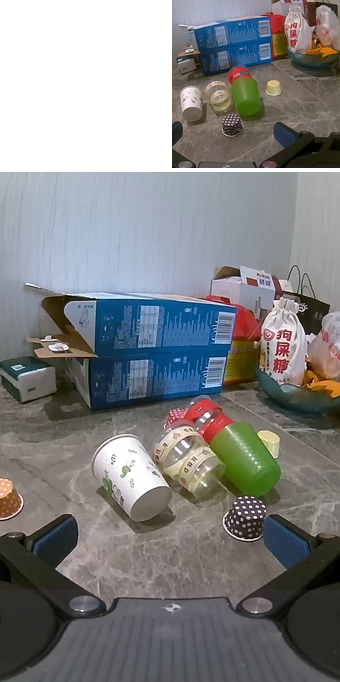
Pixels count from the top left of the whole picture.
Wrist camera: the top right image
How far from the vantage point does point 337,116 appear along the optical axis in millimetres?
303

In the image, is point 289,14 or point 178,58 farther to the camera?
point 178,58

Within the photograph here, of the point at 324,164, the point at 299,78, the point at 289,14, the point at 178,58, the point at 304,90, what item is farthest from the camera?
the point at 178,58

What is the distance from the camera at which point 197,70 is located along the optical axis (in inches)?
25.46

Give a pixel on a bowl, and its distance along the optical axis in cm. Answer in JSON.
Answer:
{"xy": [312, 59], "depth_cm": 46.3}

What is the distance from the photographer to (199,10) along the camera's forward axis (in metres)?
0.653

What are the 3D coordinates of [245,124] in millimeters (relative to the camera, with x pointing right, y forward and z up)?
(-23, 318, -91)

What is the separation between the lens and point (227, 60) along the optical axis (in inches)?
22.50

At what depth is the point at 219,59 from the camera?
55.8 cm

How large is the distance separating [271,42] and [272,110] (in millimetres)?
347

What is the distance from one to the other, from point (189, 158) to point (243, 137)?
0.391 ft

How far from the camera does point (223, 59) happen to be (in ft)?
1.847

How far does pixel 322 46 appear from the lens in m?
0.532

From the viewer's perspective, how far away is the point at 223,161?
23.3 cm

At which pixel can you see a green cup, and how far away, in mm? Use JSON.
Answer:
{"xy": [245, 98], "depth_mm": 316}

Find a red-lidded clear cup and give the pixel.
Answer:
(239,74)

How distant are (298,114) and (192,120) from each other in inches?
10.37

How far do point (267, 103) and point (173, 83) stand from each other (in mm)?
423

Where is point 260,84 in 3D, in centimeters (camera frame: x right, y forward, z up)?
(1.5, 46.9, -0.1)

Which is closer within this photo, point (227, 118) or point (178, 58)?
point (227, 118)
